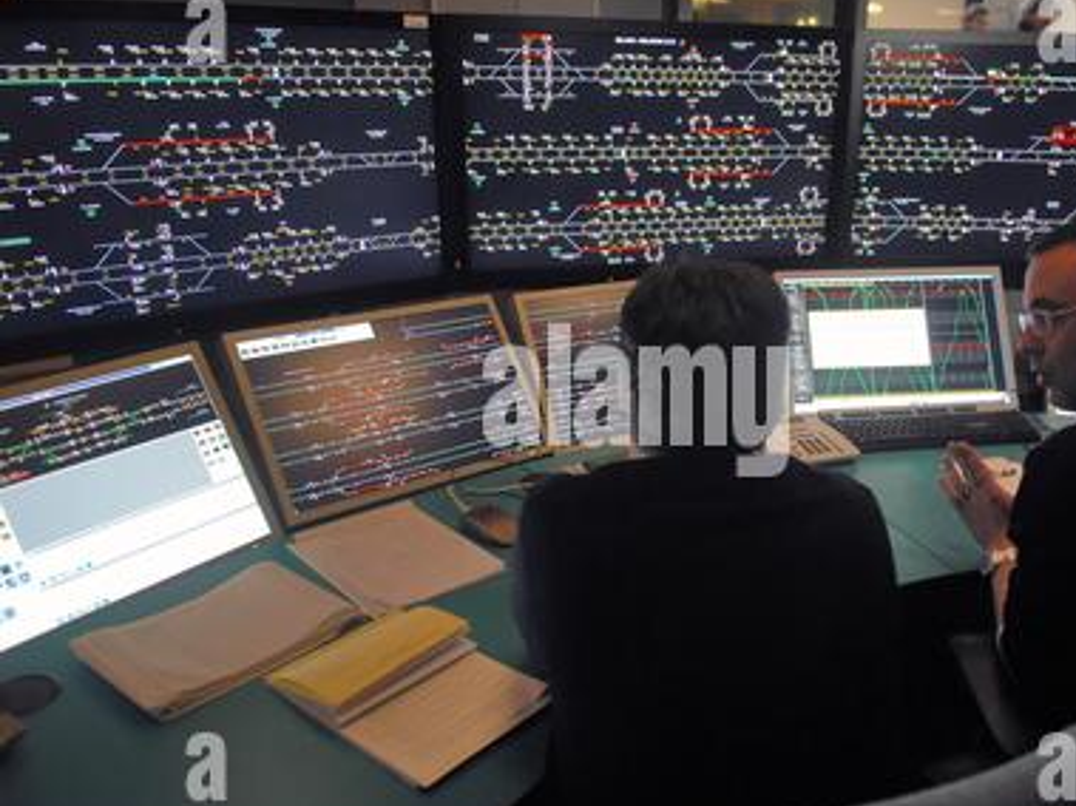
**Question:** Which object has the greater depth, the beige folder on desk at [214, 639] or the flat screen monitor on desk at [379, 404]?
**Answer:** The flat screen monitor on desk, it's more distant.

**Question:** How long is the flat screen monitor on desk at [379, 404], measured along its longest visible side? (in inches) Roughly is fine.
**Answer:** around 15 inches

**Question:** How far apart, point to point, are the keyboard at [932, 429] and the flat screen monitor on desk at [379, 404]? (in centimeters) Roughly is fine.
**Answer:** roughly 88 centimeters

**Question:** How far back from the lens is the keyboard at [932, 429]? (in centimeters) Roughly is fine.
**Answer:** That's 248 centimeters.

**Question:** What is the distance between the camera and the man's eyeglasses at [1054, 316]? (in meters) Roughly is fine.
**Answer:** The depth is 2.12 meters.

